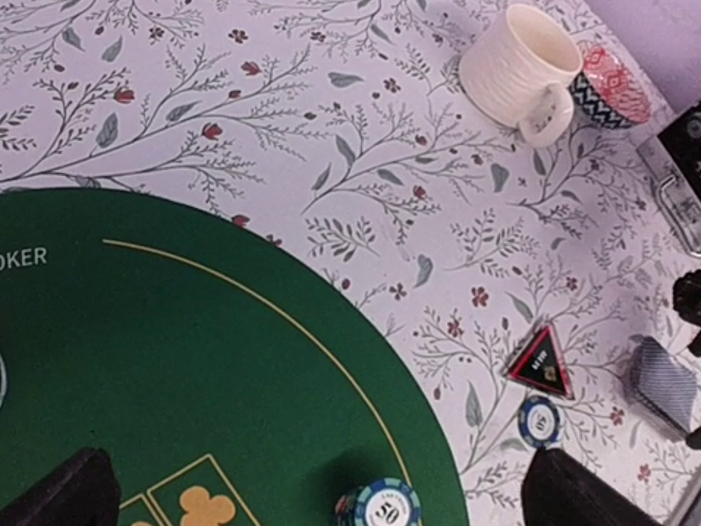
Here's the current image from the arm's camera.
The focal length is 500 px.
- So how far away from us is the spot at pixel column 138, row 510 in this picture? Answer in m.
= 0.23
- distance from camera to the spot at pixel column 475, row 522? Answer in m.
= 0.30
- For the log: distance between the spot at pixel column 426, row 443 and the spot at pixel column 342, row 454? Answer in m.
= 0.06
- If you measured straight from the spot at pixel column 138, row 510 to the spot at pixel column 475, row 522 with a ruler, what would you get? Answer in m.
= 0.21
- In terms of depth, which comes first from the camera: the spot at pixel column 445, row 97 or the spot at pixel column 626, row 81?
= spot at pixel column 445, row 97
